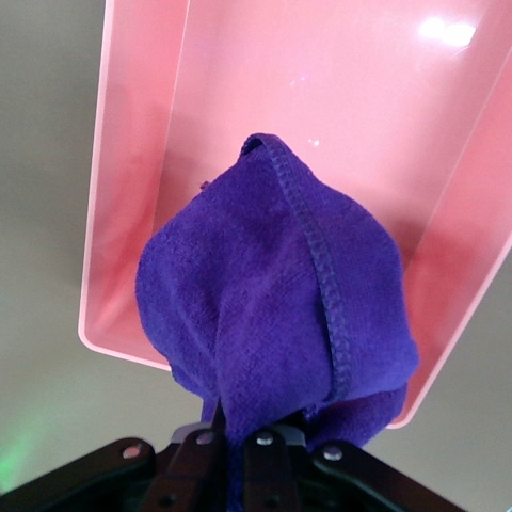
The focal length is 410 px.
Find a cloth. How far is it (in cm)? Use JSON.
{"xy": [283, 309], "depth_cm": 13.9}
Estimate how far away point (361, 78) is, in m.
0.290
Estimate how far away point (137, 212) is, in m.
0.304
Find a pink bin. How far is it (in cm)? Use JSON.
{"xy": [357, 107], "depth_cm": 29.9}
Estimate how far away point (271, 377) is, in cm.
12.6
